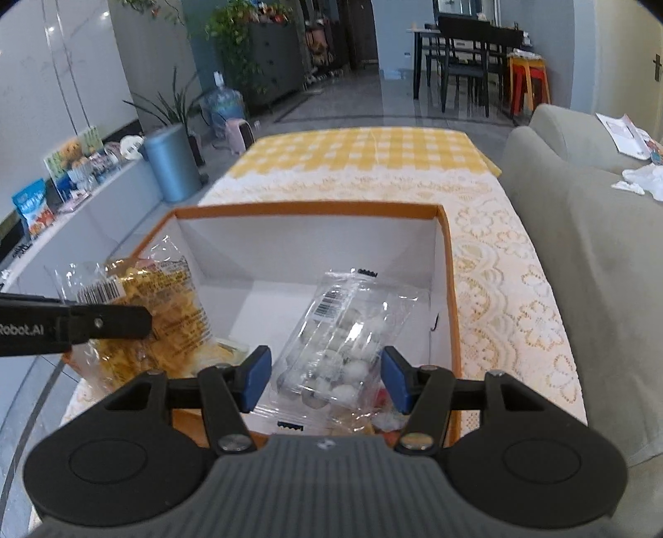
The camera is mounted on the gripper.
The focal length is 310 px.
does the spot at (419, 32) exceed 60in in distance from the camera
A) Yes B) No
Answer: A
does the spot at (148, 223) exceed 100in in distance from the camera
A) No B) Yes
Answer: A
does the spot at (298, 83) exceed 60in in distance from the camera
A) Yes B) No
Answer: A
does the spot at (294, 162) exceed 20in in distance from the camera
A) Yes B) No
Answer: A
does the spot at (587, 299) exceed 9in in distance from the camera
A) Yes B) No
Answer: A
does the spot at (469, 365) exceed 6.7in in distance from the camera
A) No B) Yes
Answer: B
